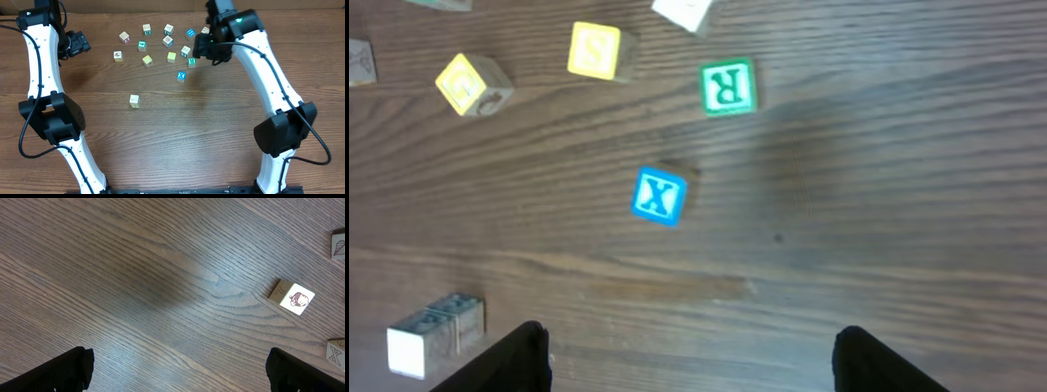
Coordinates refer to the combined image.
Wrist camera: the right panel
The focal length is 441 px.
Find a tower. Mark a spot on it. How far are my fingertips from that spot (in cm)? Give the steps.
Where the fingertips would meet: at (701, 348), depth ≈ 9.5 cm
Tower: at (436, 331), depth ≈ 30.0 cm
Ahead = object depth − fingertip depth = 30.0 − 9.5 = 20.5 cm
Right of the fingertips ≈ -18.3 cm
Down from the fingertips ≈ 6.5 cm
Straight-line distance = √(ahead² + right² + down²) = √(20.5² + (-18.3)² + 6.5²) = 28.2 cm
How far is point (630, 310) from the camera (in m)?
0.314
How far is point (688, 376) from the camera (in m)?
0.311
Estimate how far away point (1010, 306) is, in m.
0.252
